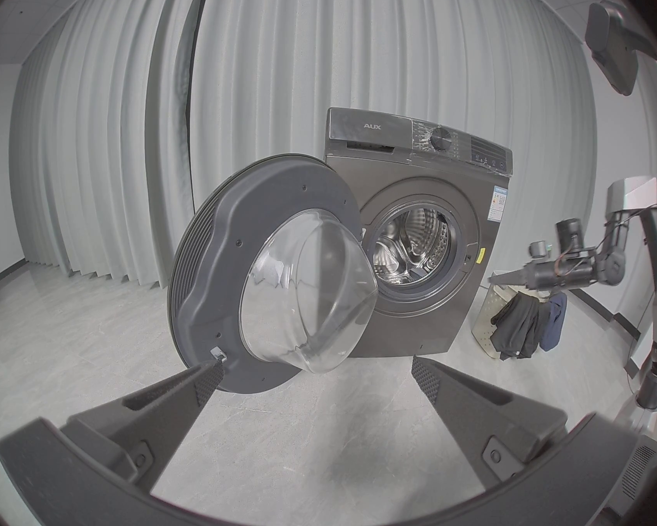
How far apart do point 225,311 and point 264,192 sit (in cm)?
15.6

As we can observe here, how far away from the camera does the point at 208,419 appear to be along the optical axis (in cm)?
46.6

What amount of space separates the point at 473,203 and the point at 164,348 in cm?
126.8

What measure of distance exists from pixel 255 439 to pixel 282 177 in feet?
2.20

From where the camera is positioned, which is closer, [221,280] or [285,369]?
[221,280]

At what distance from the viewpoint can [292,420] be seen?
522 mm

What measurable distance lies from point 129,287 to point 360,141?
62.78 inches

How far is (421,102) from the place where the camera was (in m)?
0.83

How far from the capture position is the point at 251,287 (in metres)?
0.25

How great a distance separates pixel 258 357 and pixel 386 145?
528 mm

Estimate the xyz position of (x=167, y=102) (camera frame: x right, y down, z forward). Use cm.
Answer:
(-81.0, -83.3, 65.9)

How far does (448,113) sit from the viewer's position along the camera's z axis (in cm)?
87.2

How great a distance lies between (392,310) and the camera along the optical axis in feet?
2.18

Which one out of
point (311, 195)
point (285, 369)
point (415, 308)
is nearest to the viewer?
point (311, 195)

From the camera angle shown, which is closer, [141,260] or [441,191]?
[441,191]

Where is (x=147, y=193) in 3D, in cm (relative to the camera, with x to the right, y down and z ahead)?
(-90.2, -35.3, 74.9)

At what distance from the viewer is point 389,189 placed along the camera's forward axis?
1.660ft

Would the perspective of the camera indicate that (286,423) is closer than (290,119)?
Yes

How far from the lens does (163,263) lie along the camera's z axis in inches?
38.30

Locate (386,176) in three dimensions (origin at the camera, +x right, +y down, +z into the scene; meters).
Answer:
(0.150, -0.221, 0.486)

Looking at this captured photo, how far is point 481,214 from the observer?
533mm

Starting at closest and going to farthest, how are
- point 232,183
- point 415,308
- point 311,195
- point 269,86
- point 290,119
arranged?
1. point 232,183
2. point 311,195
3. point 415,308
4. point 269,86
5. point 290,119

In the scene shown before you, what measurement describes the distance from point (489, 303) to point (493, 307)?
0.107ft
